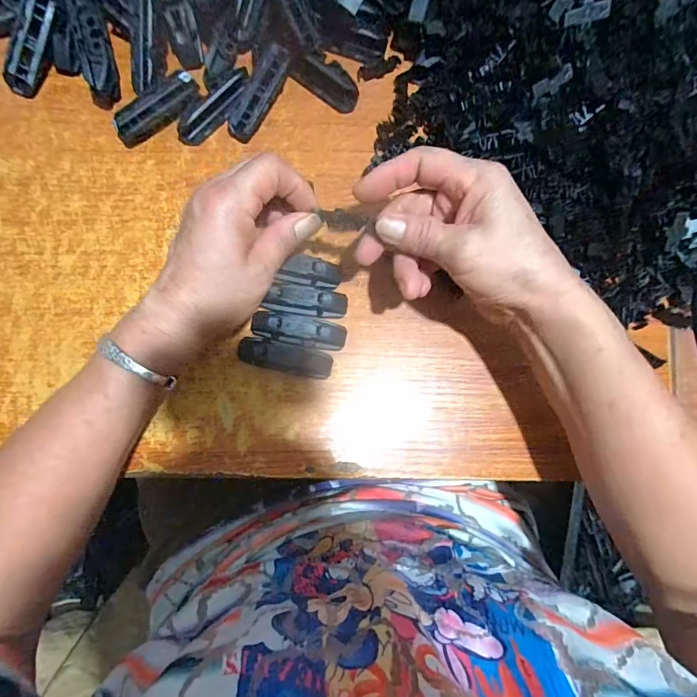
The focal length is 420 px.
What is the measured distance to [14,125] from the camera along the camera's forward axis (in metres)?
0.336

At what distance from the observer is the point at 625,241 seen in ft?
1.099

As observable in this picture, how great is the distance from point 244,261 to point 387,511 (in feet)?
0.827

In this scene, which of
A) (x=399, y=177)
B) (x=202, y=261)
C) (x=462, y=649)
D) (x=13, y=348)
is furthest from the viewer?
(x=13, y=348)

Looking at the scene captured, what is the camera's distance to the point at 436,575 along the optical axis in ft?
0.862

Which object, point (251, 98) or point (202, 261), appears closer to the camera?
point (202, 261)

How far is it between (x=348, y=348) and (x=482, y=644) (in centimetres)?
21.0

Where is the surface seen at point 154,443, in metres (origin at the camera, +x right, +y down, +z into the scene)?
(-0.152, 0.075, 0.315)

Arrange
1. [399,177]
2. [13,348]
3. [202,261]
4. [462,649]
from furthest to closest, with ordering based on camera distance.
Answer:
[13,348], [399,177], [202,261], [462,649]

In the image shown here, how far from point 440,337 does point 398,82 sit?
0.700ft

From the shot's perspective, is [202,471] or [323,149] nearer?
[202,471]

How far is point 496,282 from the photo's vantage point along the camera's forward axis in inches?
10.19

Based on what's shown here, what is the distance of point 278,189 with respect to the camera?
10.41 inches

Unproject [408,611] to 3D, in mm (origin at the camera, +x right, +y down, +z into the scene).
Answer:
(31, 137, 213)

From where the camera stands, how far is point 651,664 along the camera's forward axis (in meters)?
0.201

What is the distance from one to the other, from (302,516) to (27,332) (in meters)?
0.272

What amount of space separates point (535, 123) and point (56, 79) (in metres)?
0.377

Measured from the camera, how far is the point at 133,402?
0.241 metres

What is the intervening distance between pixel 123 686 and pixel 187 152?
0.374 metres

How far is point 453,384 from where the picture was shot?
1.132 ft

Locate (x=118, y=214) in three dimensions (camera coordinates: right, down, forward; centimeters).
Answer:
(-18.7, -10.8, 33.7)

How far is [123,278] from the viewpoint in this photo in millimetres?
330
